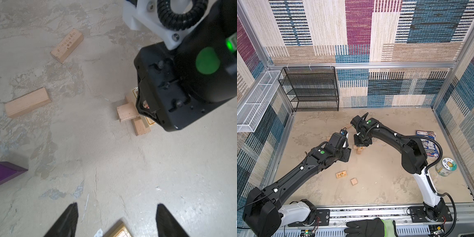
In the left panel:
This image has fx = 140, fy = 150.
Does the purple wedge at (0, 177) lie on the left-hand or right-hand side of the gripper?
Left.
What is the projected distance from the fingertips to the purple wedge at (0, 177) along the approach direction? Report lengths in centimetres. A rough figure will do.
Around 9 cm.
